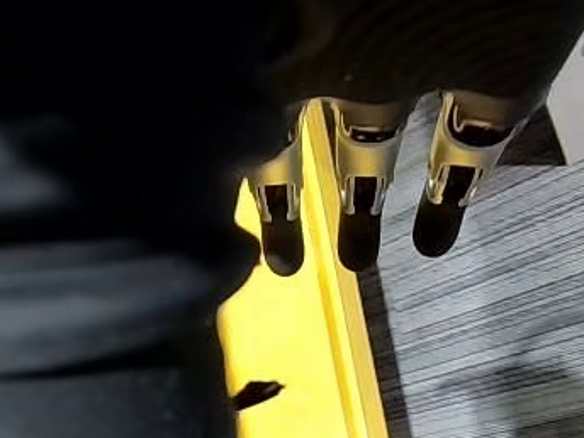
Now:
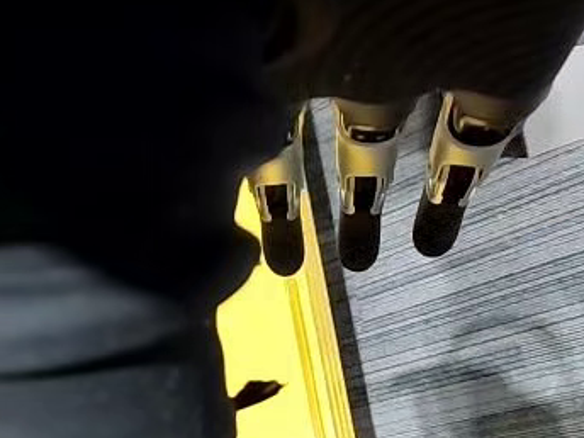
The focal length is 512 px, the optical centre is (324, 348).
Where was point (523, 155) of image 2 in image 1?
[562, 162]
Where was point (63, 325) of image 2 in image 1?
on the gripper
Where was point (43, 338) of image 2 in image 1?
on the gripper
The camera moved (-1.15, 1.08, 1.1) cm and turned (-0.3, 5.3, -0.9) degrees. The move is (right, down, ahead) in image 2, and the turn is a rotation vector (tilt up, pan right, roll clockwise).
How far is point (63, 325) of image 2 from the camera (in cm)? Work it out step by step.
In image 1: it moves with the camera, so can't triangulate
Depth by eye ~ 5.4 cm
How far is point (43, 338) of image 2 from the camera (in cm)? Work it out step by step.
In image 1: it moves with the camera, so can't triangulate
Depth by eye ~ 5.4 cm
